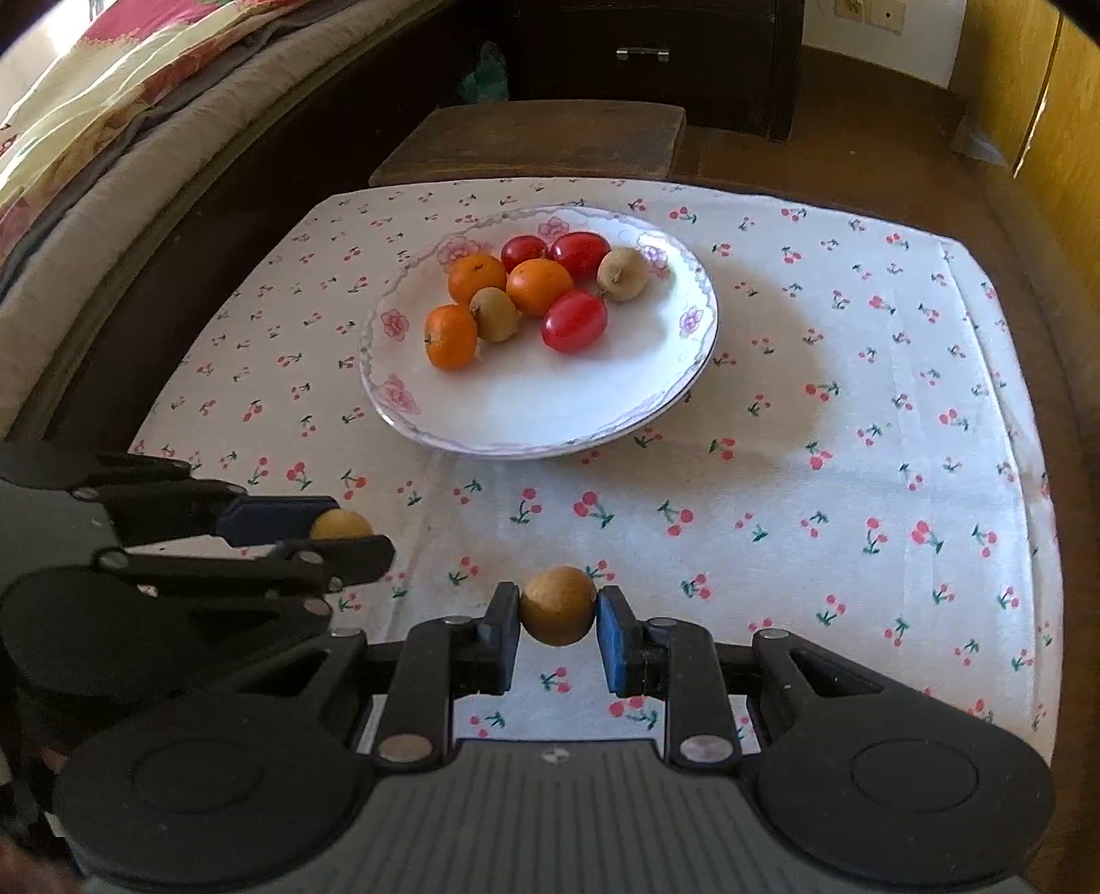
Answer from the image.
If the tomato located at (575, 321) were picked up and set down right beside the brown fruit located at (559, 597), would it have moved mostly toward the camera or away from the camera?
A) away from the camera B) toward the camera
B

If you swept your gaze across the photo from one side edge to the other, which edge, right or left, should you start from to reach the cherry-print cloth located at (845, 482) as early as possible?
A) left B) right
B

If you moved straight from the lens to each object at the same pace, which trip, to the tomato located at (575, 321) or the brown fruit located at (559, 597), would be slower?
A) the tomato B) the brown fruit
A

